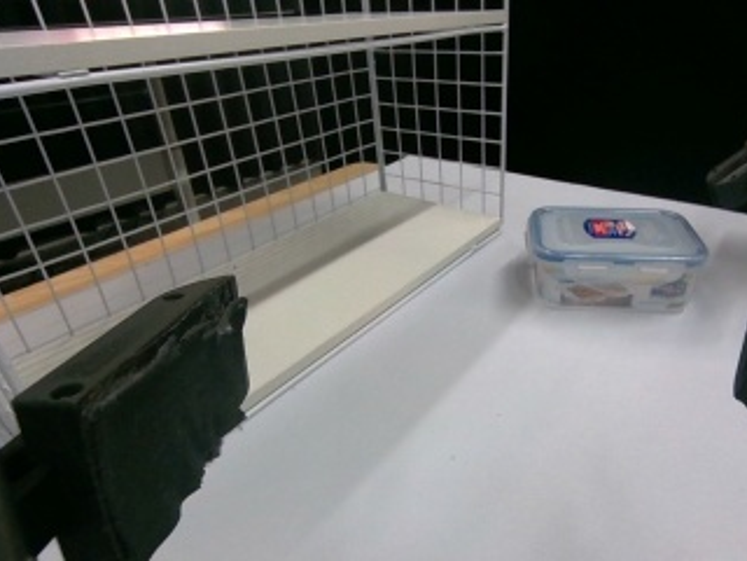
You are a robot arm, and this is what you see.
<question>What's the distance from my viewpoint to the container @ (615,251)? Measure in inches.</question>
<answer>14.1</answer>
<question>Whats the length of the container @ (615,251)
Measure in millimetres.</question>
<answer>122</answer>
